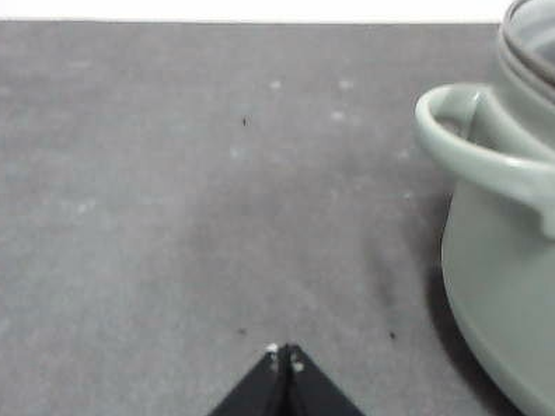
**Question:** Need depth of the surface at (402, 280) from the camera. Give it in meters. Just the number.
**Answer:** 0.342

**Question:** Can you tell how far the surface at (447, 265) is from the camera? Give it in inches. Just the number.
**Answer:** 11.4

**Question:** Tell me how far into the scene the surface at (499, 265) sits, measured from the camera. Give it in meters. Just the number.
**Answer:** 0.235

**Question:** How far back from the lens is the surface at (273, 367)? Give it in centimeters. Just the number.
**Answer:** 11.6

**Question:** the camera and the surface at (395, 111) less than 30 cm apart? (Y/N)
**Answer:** N

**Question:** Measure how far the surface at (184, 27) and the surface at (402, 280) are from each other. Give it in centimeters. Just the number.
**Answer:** 48.5

